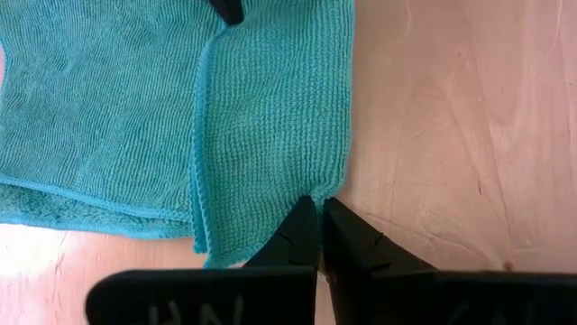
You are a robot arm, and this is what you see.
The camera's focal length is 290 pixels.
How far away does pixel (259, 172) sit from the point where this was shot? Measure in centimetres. The camera is 11.0 cm from pixel (259, 172).
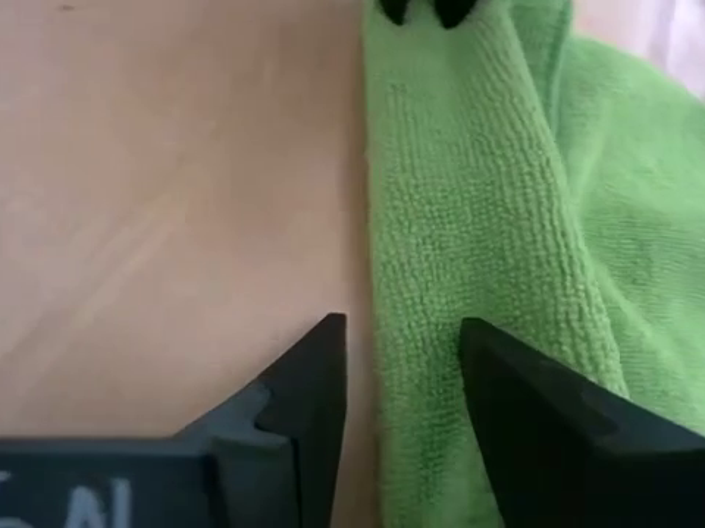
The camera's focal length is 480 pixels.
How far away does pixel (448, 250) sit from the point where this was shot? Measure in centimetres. The camera is 11.7 cm from pixel (448, 250).
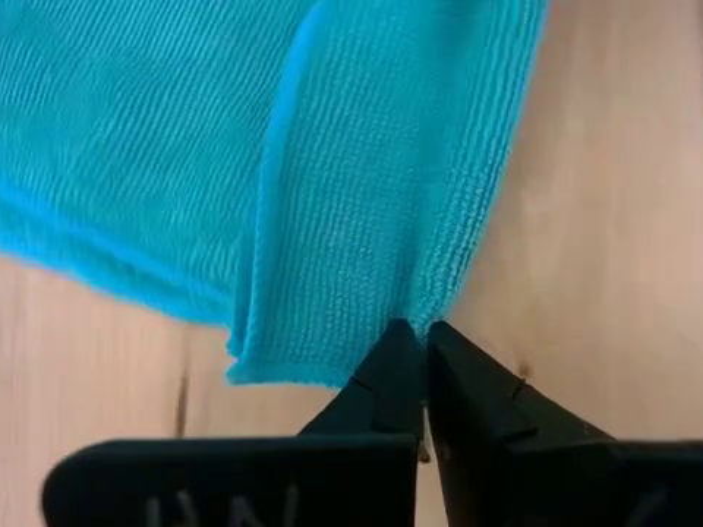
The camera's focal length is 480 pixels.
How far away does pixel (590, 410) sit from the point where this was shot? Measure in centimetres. The camera is 10.6 cm from pixel (590, 410).
